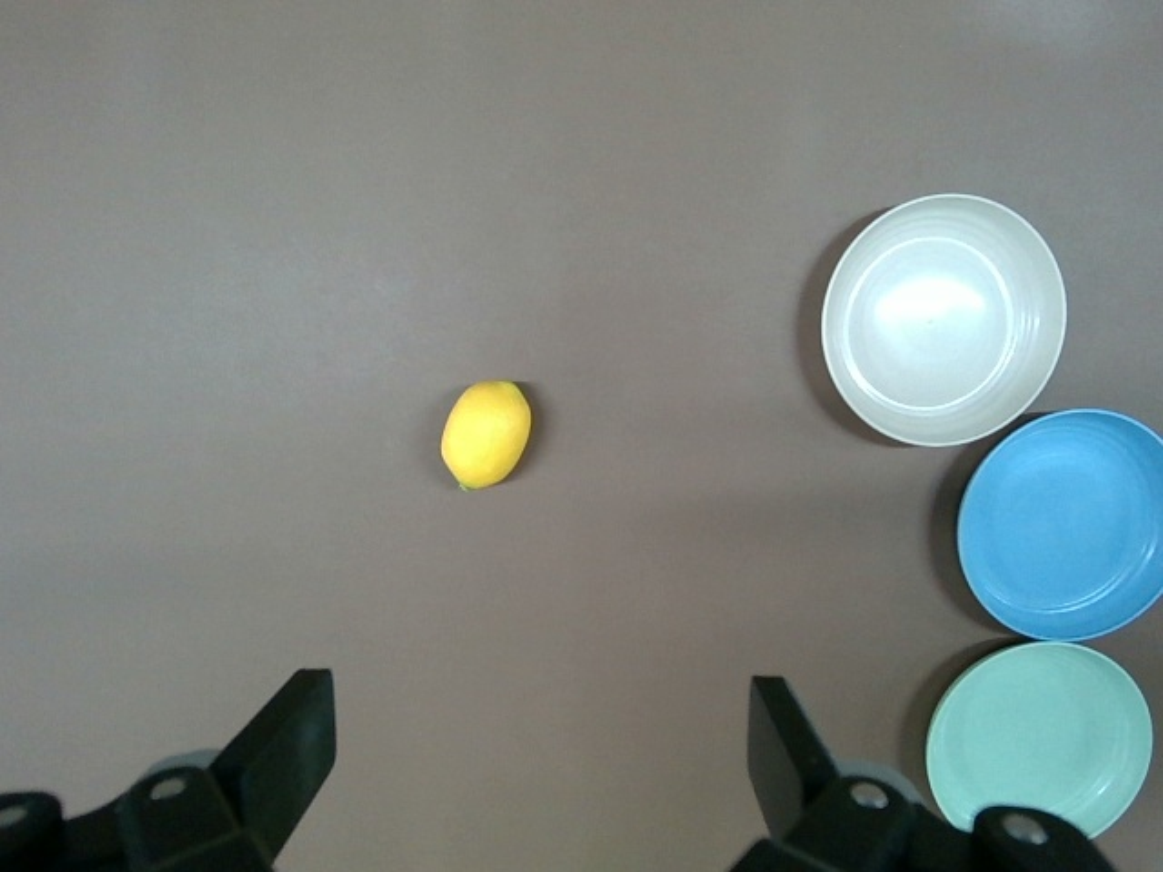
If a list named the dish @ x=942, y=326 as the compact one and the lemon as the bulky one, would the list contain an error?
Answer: yes
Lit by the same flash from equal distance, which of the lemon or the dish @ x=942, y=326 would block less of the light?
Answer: the lemon
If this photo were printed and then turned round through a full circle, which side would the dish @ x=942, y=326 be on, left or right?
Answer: right
